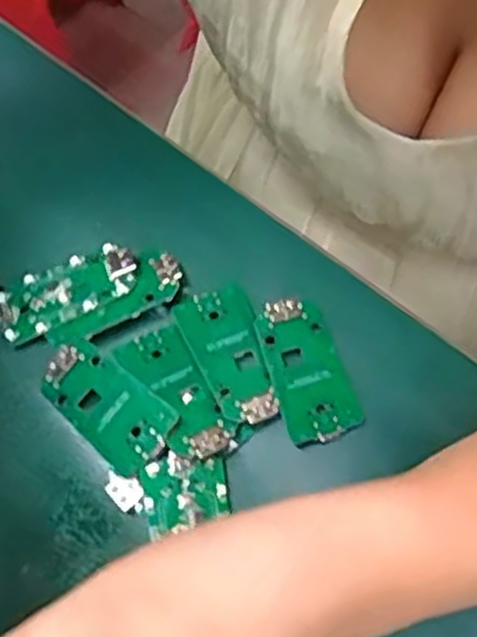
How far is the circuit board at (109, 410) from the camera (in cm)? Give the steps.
Edges: (49, 363), (162, 453)
Actual size: about 5.9 cm
Apparent size = sqrt((162 - 49)^2 + (453 - 363)^2) = 144 px
Focal length: about 760 px
Depth = focal length * actual size / apparent size = 760 * 5.9 / 144 = 31.1 cm
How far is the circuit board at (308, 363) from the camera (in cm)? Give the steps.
Edges: (278, 299), (332, 440)
Actual size: about 6.4 cm
Apparent size = sqrt((332 - 278)^2 + (440 - 299)^2) = 151 px
Depth = focal length * actual size / apparent size = 760 * 6.4 / 151 = 32.2 cm
